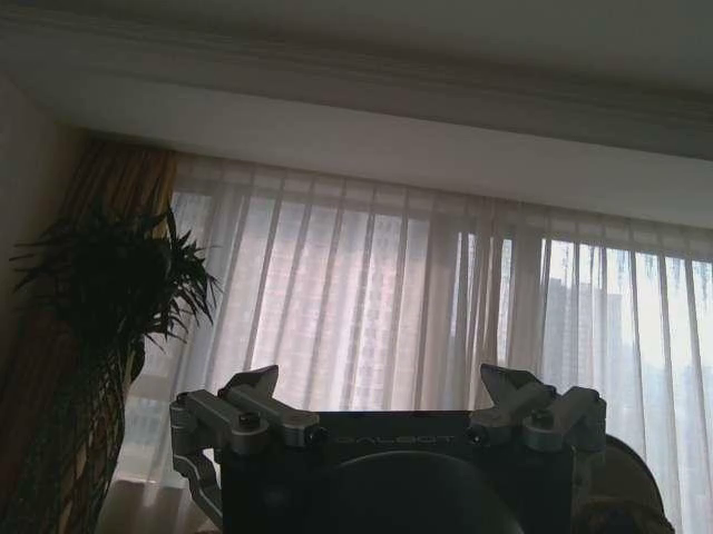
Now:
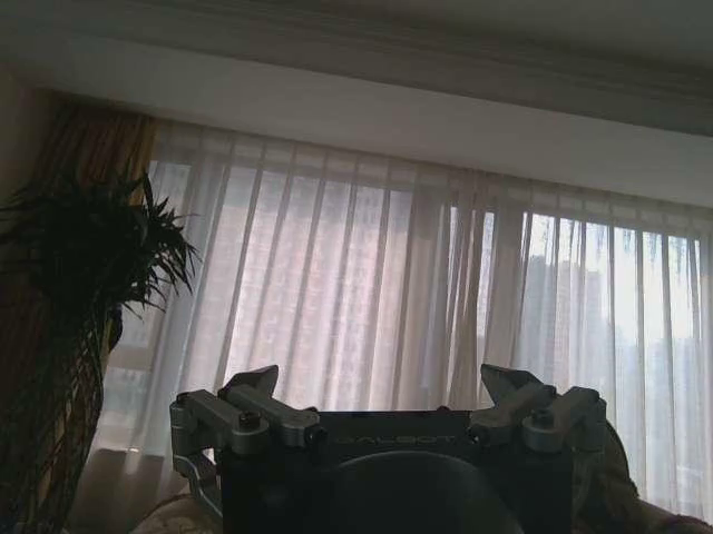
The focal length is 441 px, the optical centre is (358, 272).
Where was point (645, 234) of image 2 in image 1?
[668, 259]
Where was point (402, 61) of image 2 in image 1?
[420, 95]
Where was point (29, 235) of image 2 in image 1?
[57, 269]
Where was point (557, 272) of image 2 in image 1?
[578, 298]
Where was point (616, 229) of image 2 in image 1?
[638, 255]
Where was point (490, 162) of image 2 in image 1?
[508, 190]
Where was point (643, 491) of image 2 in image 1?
[679, 530]
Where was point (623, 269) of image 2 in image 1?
[646, 295]
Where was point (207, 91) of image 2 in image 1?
[229, 126]
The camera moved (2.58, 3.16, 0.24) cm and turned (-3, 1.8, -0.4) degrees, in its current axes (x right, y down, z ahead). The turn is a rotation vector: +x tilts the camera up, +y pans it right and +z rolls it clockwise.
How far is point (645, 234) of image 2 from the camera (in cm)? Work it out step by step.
Match in image 1: (668, 259)
Lens distortion: small
Corrected for the turn = (668, 259) rotated by (3, -1.8, 0.4) degrees = (649, 238)
Disparity in x = 649 - 645 = 4 px, too small to triangulate
Depth: about 272.3 cm
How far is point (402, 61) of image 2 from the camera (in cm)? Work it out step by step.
Match in image 1: (420, 95)
Lens distortion: small
Corrected for the turn = (420, 95) rotated by (3, -1.8, 0.4) degrees = (409, 69)
Disparity in y = 69 - 61 = 8 px, too small to triangulate
Depth: about 180.1 cm
